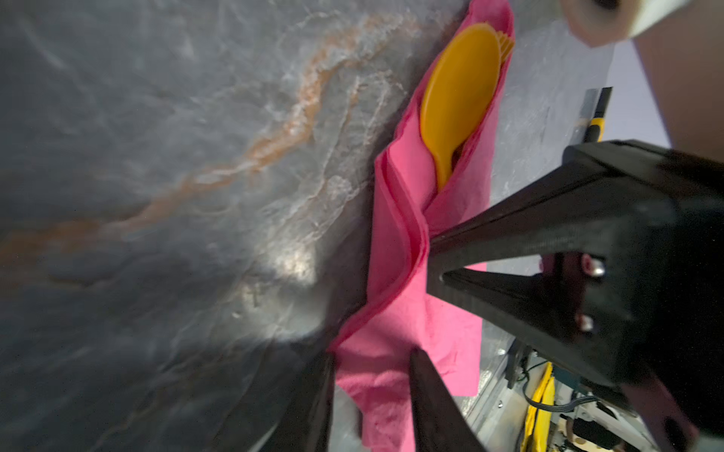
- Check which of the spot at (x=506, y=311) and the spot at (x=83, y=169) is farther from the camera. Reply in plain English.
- Given the spot at (x=506, y=311) and the spot at (x=83, y=169), the farther one from the lens is the spot at (x=506, y=311).
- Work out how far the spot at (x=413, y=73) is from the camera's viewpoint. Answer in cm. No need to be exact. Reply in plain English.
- The estimated depth of the spot at (x=413, y=73) from the camera is 10 centimetres.
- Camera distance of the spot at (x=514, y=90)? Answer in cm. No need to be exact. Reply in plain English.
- The spot at (x=514, y=90) has a depth from the camera of 17 centimetres.
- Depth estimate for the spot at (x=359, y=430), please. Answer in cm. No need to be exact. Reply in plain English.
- The spot at (x=359, y=430) lies at roughly 12 centimetres from the camera.
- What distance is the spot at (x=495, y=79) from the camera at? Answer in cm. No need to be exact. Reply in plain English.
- The spot at (x=495, y=79) appears at a camera distance of 11 centimetres.
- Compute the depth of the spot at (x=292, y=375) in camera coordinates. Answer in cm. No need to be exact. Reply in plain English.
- Looking through the camera, the spot at (x=292, y=375) is about 9 centimetres away.
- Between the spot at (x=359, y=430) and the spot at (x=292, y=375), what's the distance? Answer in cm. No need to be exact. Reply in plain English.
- Going straight from the spot at (x=359, y=430) to the spot at (x=292, y=375) covers 6 centimetres.
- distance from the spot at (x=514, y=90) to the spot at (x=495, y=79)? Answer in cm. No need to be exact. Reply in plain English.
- The distance of the spot at (x=514, y=90) from the spot at (x=495, y=79) is about 8 centimetres.
